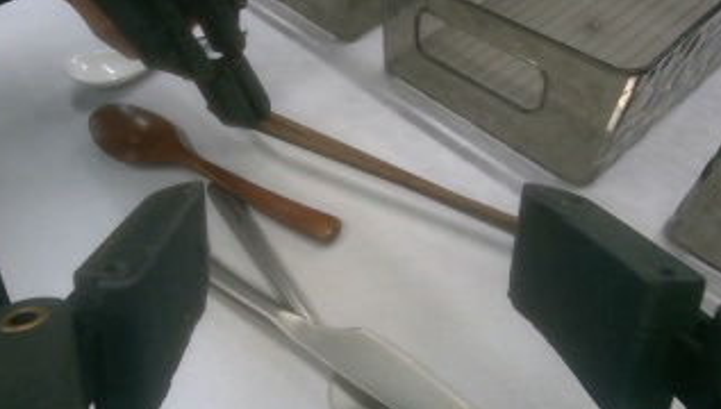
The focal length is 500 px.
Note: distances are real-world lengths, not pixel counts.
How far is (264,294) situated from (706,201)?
0.637 feet

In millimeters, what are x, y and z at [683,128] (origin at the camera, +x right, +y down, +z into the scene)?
(178, -43, 288)

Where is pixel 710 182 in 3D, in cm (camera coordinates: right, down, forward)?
(14.1, -0.9, 21.2)

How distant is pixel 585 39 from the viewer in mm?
338

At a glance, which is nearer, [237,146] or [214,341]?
[214,341]

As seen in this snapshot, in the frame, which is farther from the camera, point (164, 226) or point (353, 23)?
point (353, 23)

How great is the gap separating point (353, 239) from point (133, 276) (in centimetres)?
19.4

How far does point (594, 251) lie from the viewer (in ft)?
0.268

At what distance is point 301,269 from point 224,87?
0.340 feet

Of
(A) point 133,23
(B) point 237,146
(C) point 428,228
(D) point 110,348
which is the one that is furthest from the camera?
(B) point 237,146

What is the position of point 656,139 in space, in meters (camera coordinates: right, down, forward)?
(0.161, -0.036, 0.284)

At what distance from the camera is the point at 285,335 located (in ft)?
0.744

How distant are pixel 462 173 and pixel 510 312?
0.082 meters

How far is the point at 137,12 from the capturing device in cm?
20.5

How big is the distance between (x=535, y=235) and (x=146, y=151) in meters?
0.247

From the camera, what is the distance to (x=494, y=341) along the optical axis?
22.1cm

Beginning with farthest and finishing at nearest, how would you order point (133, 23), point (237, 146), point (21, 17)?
point (21, 17), point (237, 146), point (133, 23)

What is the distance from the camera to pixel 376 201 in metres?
0.269

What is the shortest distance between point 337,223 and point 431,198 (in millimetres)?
53

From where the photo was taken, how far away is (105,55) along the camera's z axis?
1.142 feet

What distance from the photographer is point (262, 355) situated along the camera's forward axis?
0.723 feet

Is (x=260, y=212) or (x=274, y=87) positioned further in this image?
(x=274, y=87)

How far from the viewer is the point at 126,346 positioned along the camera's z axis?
2.54 inches
